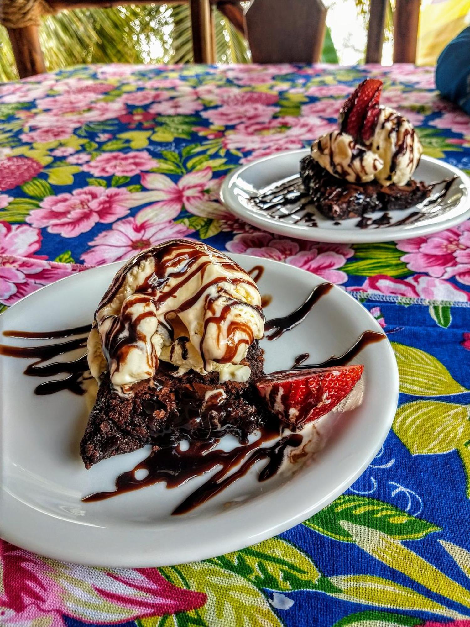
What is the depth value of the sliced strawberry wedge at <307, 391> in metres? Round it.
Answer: Approximately 0.26m
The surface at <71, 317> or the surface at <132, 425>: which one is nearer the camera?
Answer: The surface at <132, 425>
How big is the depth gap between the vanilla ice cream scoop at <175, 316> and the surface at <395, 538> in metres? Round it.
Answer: Approximately 0.04m
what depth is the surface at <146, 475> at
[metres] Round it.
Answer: Approximately 0.26m
